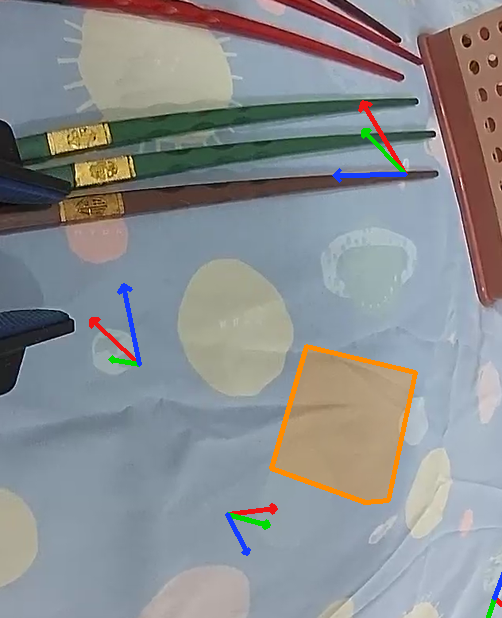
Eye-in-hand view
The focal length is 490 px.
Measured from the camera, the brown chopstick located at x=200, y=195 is 16 centimetres away.
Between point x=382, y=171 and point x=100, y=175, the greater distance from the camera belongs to point x=382, y=171.
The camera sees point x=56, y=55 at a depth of 13 centimetres.
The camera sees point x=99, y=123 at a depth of 13 centimetres.
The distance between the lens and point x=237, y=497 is 16 centimetres.
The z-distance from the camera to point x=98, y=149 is 13 centimetres.
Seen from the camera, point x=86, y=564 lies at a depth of 13 centimetres.
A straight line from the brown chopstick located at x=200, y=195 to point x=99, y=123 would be 4 centimetres long.
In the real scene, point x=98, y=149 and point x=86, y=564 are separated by 12 centimetres, point to point.
